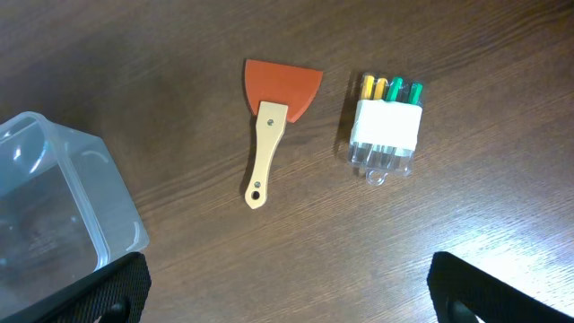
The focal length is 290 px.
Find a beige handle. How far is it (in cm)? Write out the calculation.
Location: (272, 116)
Edge pixels: (255, 208), (274, 103)
Span in pixels = √((274 − 255)² + (208 − 103)²) = 107 px
Real span ≈ 12.8 cm
Distance from the camera = focal length × real span ÷ span in pixels = 290 × 12.8 ÷ 107 = 34.7 cm
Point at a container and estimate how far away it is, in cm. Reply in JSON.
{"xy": [73, 227], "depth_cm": 38.9}
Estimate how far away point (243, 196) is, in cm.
36.6
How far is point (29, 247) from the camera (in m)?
0.395
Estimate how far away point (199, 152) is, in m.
0.378
